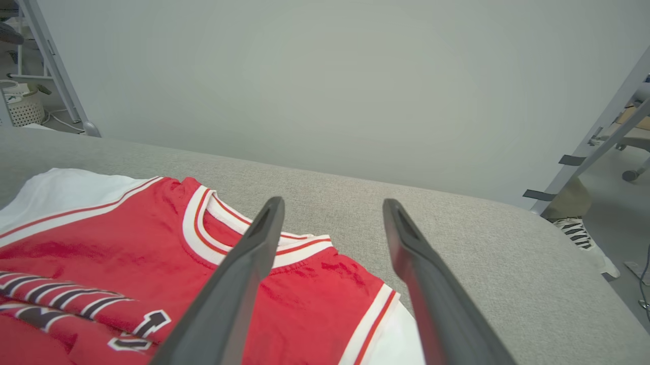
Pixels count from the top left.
camera-to-spot at pixel 325,309 distance (cm) = 18.9
farther from camera (the spot at pixel 85,349 vs the spot at pixel 534,82) = spot at pixel 534,82
depth of the spot at pixel 61,17 (cm) = 51.5
the spot at pixel 275,225 / the spot at pixel 85,349 distance (cm) = 13.7
the spot at pixel 230,329 distance from the spot at pixel 61,17 (cm) = 83.1
the spot at pixel 382,258 depth from viewpoint (cm) = 25.1
